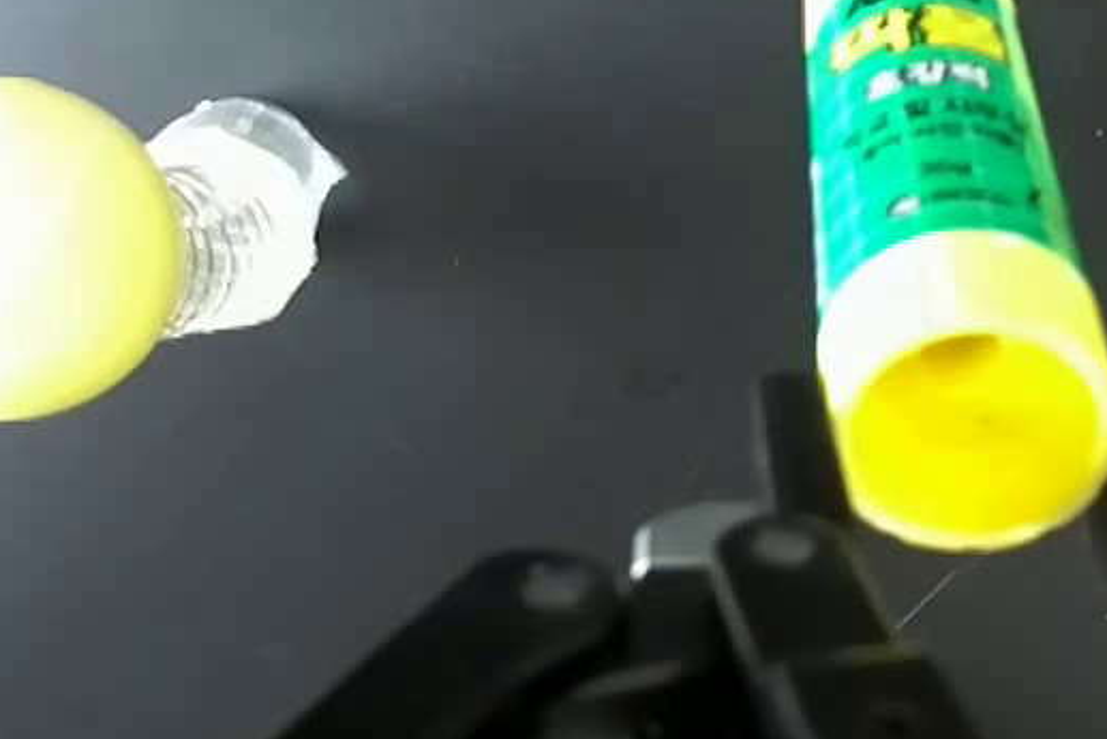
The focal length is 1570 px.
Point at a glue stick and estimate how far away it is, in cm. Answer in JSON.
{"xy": [962, 345], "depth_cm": 15.8}
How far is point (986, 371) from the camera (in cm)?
15.8
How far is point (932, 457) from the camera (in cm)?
15.8
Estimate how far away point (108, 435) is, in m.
0.514
